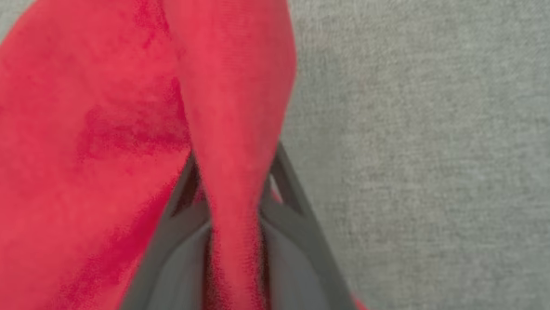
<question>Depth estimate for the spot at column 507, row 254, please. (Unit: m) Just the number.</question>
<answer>0.137</answer>
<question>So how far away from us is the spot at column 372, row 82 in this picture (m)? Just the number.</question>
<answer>0.158</answer>
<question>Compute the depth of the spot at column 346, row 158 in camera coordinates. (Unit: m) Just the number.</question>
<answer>0.152</answer>
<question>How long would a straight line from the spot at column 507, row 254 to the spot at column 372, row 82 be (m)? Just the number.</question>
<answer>0.064</answer>
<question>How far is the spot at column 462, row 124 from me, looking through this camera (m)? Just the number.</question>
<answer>0.150</answer>
